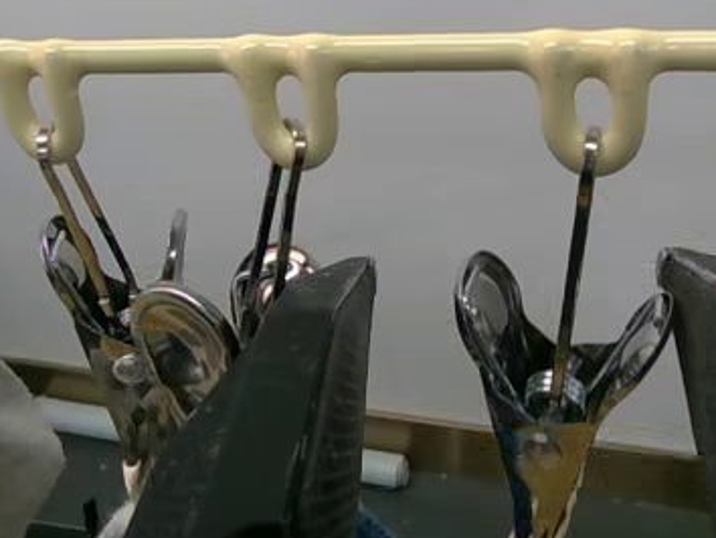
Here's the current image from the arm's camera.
Tell me how far it is between pixel (569, 43) and pixel (308, 336). [inches]
Answer: about 3.0 inches
Is it pixel (318, 468) or pixel (569, 43) that's farther from the camera?
Answer: pixel (569, 43)
Distance of pixel (308, 336) from the lens? [inches]
Answer: about 3.1 inches
At what distance from the camera does pixel (304, 328) appear? [inches]
Answer: about 3.2 inches
